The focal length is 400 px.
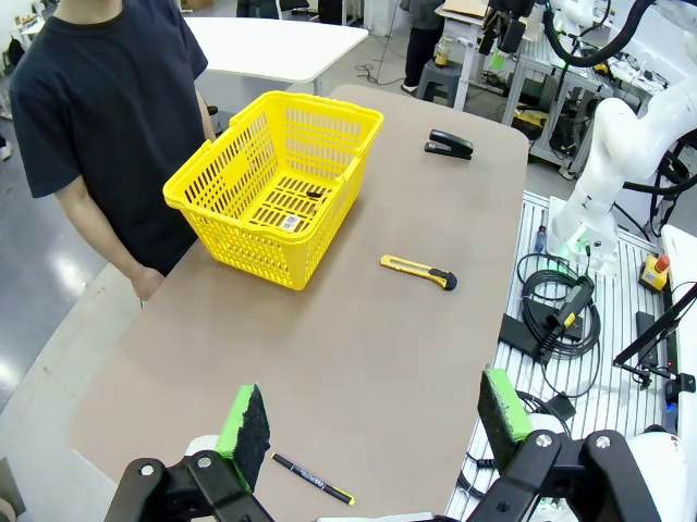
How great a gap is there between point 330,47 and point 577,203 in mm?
1065

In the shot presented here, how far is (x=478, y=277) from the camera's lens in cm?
71.1

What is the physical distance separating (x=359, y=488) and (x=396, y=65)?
3519mm

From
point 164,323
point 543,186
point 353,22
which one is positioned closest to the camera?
point 164,323

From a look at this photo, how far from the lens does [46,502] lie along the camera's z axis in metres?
1.05

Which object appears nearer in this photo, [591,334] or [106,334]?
[591,334]

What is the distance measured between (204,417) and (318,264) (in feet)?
1.10

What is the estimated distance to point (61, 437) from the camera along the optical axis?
4.081 ft

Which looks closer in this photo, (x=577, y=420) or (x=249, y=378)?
(x=249, y=378)

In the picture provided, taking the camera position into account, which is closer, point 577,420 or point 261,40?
point 577,420

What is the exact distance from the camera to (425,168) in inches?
35.39

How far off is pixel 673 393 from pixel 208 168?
3.606ft

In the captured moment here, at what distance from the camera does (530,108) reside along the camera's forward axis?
8.072ft

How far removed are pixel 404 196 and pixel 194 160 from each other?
0.44 metres

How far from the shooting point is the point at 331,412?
55.4 centimetres

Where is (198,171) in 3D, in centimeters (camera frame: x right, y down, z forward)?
(-24.4, -15.2, 61.4)

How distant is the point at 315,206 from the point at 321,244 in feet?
0.56

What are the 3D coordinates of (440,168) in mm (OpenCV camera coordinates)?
(226, -225, 901)

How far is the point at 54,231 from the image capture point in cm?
197.2

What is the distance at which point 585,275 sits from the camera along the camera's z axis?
2.770ft

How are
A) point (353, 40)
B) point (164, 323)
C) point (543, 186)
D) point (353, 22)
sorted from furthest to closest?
point (353, 22), point (543, 186), point (353, 40), point (164, 323)

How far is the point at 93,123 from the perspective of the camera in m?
0.57

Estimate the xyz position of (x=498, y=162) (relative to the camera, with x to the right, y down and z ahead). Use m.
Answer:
(0.389, -0.255, 0.931)
